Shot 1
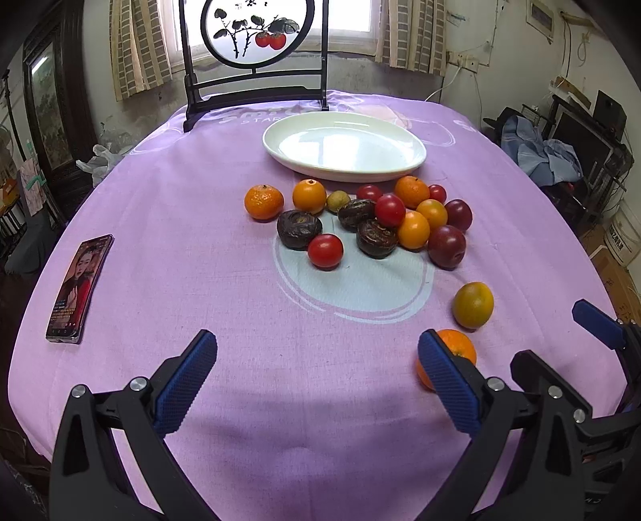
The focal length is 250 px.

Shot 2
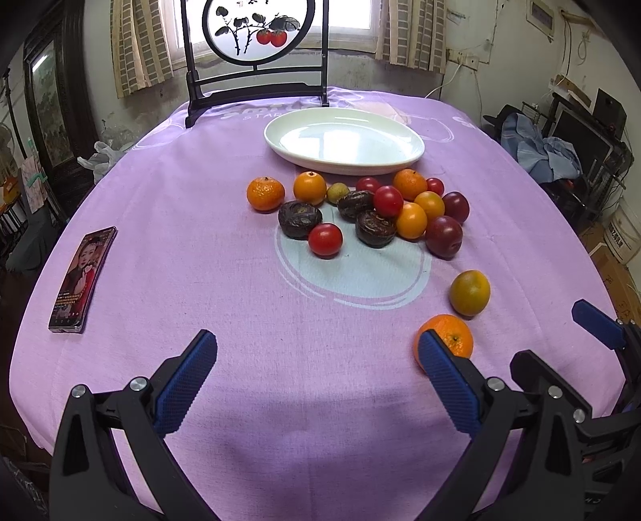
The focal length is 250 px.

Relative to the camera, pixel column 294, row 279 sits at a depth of 21 cm.
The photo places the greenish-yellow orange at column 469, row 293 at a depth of 17 cm.
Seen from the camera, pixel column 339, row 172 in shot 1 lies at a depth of 27 cm.
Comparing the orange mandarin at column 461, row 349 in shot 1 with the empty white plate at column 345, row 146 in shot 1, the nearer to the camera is the orange mandarin.
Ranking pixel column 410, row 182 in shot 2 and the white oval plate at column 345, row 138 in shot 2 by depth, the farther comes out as the white oval plate at column 345, row 138 in shot 2.
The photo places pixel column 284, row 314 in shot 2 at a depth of 19 cm.
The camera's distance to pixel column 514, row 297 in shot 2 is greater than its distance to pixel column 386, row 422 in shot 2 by 6 cm.
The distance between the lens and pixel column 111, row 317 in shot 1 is 18 cm.
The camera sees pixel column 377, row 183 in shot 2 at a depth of 27 cm.
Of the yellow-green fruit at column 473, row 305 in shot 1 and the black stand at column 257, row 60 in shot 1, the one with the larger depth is the black stand.
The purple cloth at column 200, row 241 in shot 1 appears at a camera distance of 25 cm.
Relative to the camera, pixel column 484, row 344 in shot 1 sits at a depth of 17 cm.
